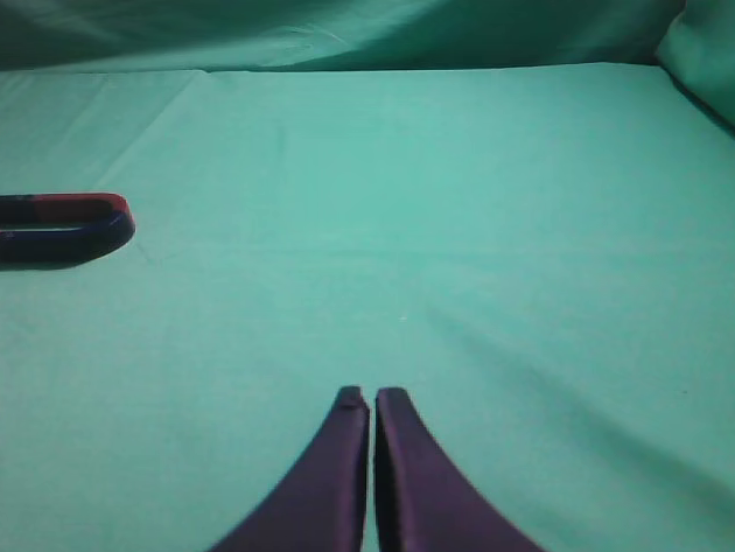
camera-to-surface at (642, 23) distance (m): 0.587
camera-to-surface at (151, 439) distance (m): 0.280
camera-to-surface at (34, 300) distance (m): 0.360
camera-to-surface at (158, 212) distance (m): 0.430
camera-to-surface at (712, 437) distance (m): 0.269
camera-to-surface at (270, 300) distance (m): 0.351
